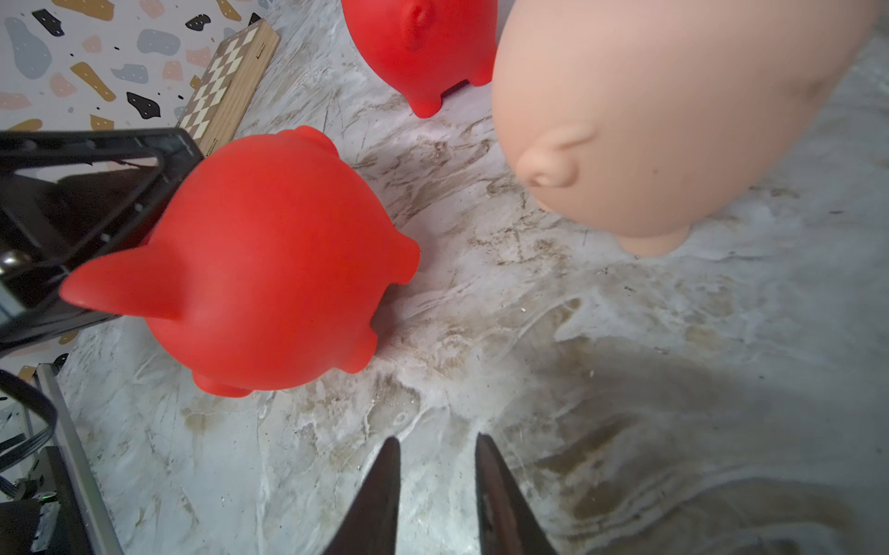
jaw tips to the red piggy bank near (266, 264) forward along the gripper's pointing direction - 1.7 in.
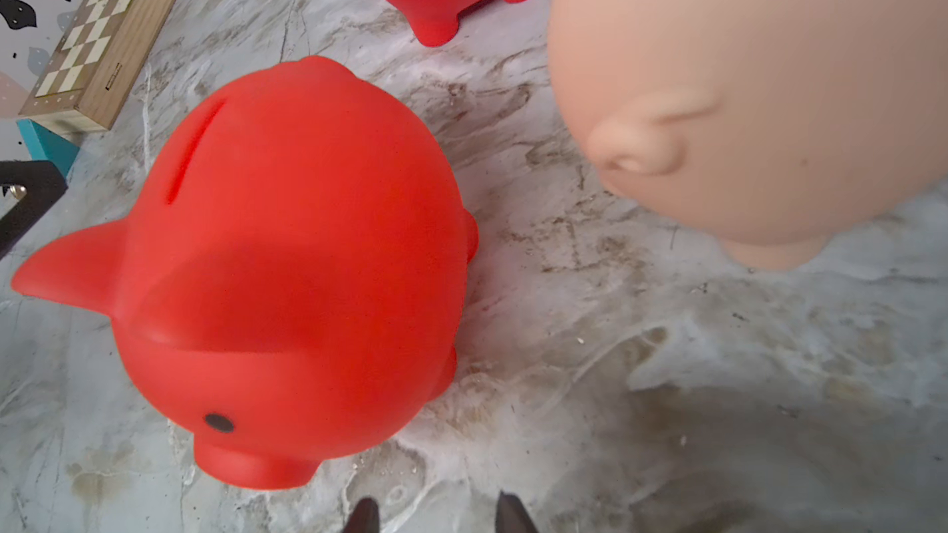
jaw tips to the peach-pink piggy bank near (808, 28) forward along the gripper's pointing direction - 0.7 in.
